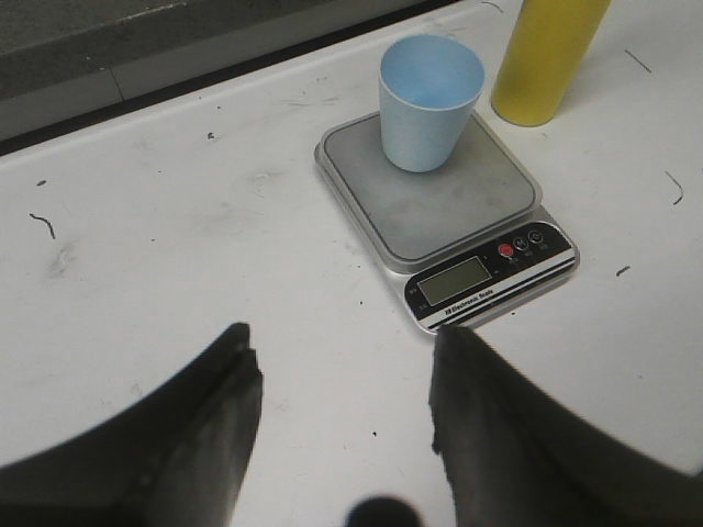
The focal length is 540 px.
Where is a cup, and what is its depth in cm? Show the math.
Position in the image: (431, 79)
Endpoints: (431, 35), (431, 169)
Span in the image = 169 - 35 = 134 px
Physical span ≈ 9.8 cm
Depth = focal length · physical span / span in the image = 540 · 9.8 / 134 = 39.5 cm
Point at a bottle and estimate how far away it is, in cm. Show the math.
Position in the image: (555, 30)
Endpoints: (511, 37), (577, 70)
Span in the image = √((577 - 511)² + (70 - 37)²) = 74 px
Physical span ≈ 6.3 cm
Depth = focal length · physical span / span in the image = 540 · 6.3 / 74 = 46.0 cm
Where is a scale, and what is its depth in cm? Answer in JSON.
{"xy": [465, 240], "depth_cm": 40.6}
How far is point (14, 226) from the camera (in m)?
0.44
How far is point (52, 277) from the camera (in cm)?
41.7
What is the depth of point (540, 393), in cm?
8.9
